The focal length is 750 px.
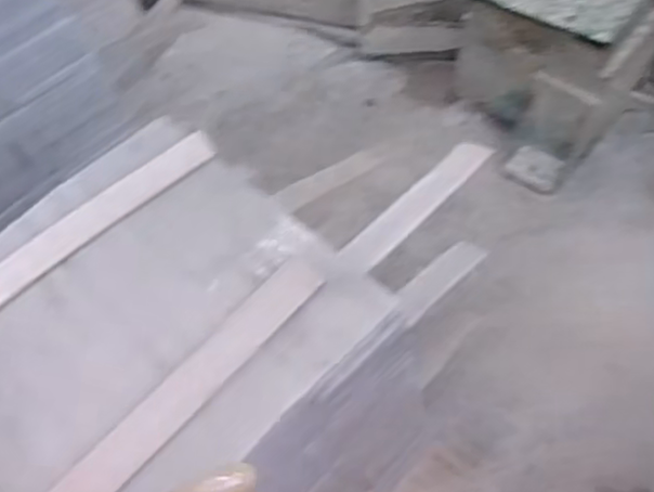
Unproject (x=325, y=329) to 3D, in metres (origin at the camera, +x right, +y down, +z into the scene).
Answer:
(-0.003, 0.063, 0.580)

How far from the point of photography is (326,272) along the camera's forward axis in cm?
61.6

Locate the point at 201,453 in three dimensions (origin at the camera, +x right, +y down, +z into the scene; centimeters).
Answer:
(-9.0, 14.7, 53.9)

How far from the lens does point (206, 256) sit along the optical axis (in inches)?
24.47

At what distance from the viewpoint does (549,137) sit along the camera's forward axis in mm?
1546

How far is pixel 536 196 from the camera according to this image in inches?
61.49

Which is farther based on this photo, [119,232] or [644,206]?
[644,206]

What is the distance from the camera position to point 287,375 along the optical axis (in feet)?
1.85

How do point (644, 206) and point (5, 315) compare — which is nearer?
point (5, 315)

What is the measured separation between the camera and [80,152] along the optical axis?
0.85 m

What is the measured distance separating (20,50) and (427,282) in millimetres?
510

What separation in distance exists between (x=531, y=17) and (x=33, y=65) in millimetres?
958

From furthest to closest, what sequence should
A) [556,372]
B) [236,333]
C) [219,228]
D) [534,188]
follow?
[534,188] → [556,372] → [219,228] → [236,333]

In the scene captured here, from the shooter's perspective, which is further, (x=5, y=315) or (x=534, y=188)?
(x=534, y=188)

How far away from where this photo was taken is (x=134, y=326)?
589 millimetres

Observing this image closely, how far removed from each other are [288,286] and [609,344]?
970 millimetres

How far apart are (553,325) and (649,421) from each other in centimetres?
21.3

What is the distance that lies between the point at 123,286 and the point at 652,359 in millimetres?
1072

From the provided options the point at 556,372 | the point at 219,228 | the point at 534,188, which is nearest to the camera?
the point at 219,228

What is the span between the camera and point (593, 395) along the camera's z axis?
1.36 metres

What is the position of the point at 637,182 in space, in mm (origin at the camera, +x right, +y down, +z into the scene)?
(622, -131, 1587)

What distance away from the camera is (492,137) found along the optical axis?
1.65 meters

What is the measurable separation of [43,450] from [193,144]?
0.30 meters
